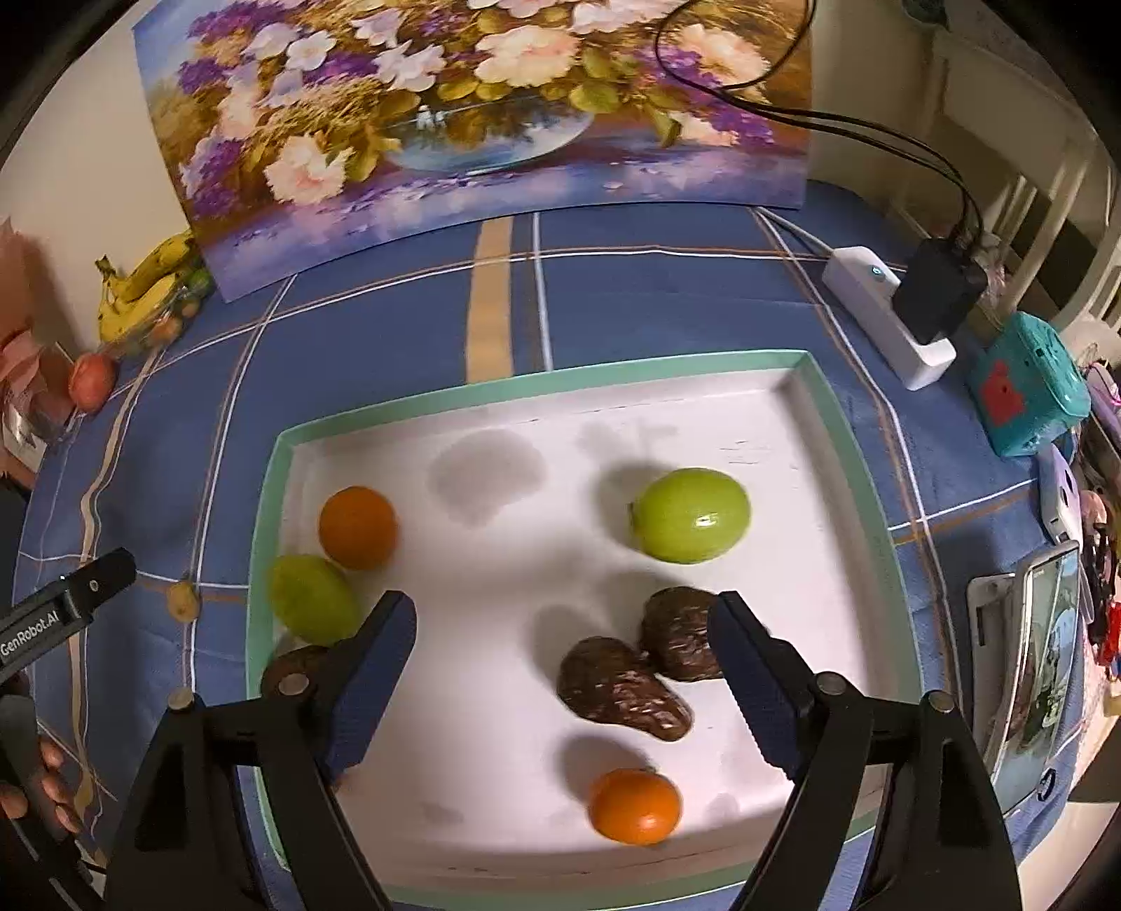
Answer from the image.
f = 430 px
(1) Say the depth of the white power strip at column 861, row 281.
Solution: 22.0 cm
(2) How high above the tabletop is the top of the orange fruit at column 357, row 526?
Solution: 3.0 cm
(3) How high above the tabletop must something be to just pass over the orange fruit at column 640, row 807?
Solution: 3.2 cm
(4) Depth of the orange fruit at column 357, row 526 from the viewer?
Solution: 17.1 cm
